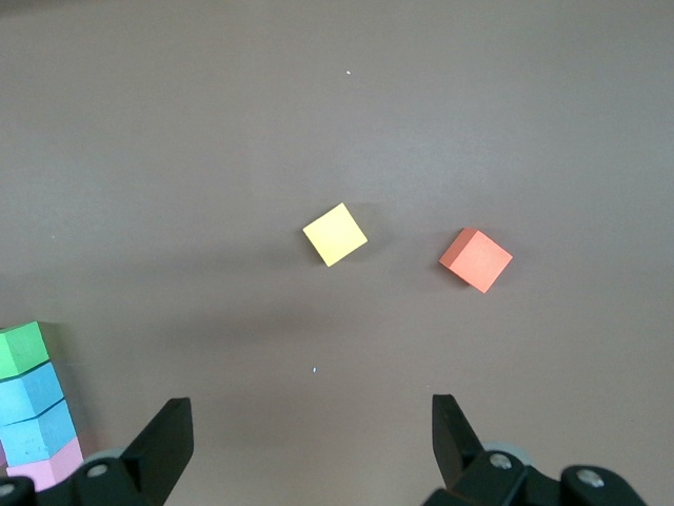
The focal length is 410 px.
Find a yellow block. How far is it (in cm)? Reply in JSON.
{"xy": [335, 234], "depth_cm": 52.8}
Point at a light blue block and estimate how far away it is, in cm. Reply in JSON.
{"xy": [26, 394], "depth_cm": 55.7}
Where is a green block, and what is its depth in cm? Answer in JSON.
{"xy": [22, 343], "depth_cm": 57.0}
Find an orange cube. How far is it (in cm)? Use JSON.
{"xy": [474, 257], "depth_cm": 53.7}
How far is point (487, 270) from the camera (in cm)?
54.0
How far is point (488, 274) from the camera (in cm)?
54.1
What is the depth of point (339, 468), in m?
0.633
